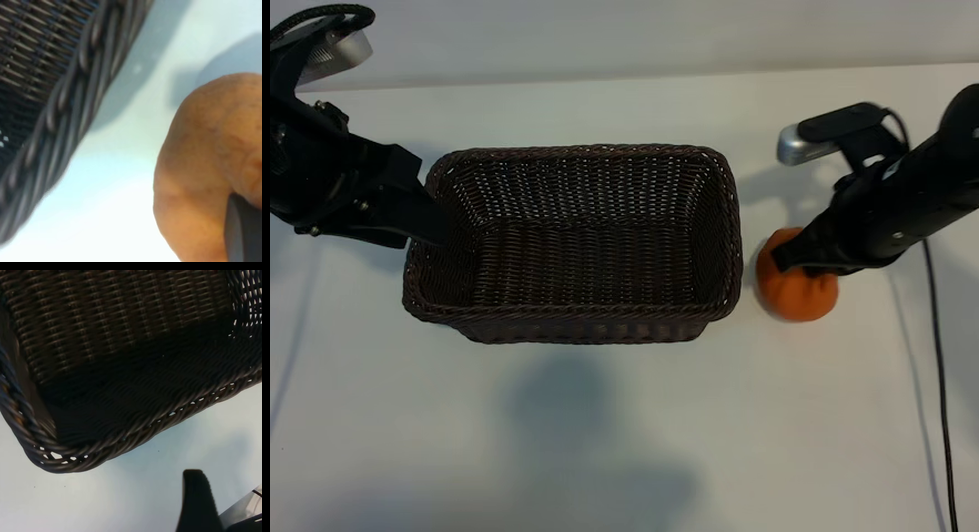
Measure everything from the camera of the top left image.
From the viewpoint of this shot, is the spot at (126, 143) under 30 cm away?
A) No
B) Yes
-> B) Yes
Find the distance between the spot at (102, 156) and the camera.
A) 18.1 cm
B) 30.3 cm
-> A) 18.1 cm
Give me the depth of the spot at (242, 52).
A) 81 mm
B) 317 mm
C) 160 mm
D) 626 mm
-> C) 160 mm
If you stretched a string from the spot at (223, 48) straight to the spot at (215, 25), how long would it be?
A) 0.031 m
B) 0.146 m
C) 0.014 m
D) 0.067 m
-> C) 0.014 m
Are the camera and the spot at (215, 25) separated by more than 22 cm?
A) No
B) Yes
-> A) No
